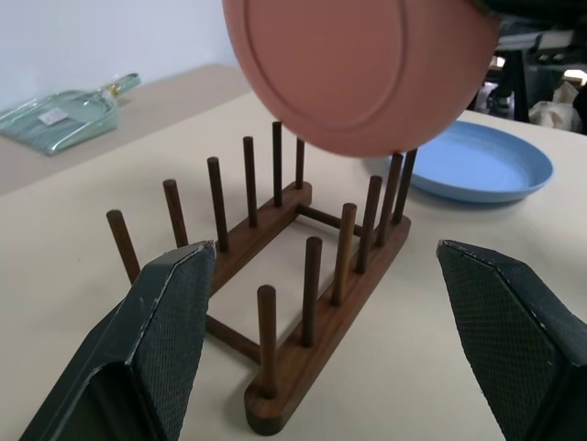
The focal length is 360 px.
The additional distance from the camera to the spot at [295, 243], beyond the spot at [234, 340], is 89 millimetres.
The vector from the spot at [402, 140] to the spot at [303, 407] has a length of 168 millimetres.
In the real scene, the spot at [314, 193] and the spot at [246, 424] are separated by 234 millimetres, point to point.
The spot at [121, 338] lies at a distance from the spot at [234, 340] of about 170 millimetres.
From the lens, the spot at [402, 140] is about 226 millimetres away.
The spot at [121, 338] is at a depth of 60 millimetres.
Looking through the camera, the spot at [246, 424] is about 189 millimetres away.
